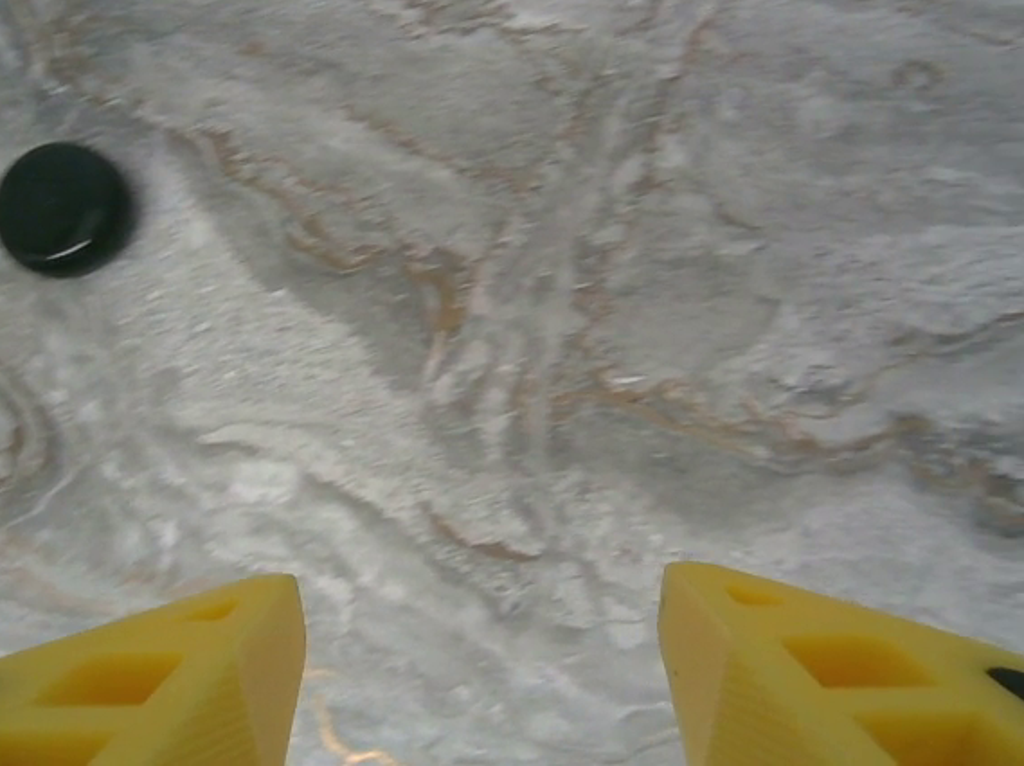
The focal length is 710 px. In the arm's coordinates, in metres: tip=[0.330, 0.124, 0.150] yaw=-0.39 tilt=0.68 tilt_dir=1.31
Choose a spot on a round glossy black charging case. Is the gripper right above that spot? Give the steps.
Round glossy black charging case: pixel (65, 205)
Going straight down, the gripper lands at: (523, 537)
Offset right in the picture ≈ -0.155 m
Offset up in the picture ≈ 0.111 m
Picture right, in the arm's axes = (cos(yaw), sin(yaw)) = (cos(-0.39), sin(-0.39)) = (0.925, -0.380)
Picture up, in the arm's axes = (-sin(yaw), cos(yaw)) = (0.380, 0.925)
Move = offset right * picture right + offset up * picture up = -0.155 * (0.925, -0.380) + 0.111 * (0.380, 0.925) = (-0.101, 0.162) m
Goal = tip + move = (0.330, 0.124) + (-0.101, 0.162) = (0.229, 0.286) m
Distance to move = sqrt((-0.101)^2 + 0.162^2) = 0.191 m
Lined up (within 0.02 m)? 0.191 >= 0.02, so no
